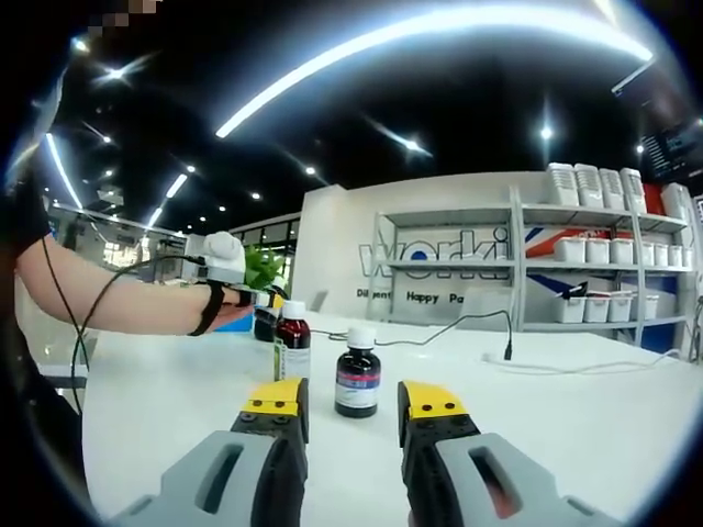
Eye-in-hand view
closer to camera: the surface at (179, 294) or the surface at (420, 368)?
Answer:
surface at (179, 294)
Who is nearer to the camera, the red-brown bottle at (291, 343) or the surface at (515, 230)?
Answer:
red-brown bottle at (291, 343)
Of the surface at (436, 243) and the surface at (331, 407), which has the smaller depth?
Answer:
surface at (331, 407)
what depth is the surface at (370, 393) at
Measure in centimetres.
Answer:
21.1
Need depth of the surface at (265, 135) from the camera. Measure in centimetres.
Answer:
262.7
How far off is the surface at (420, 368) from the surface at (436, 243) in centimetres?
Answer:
254.5
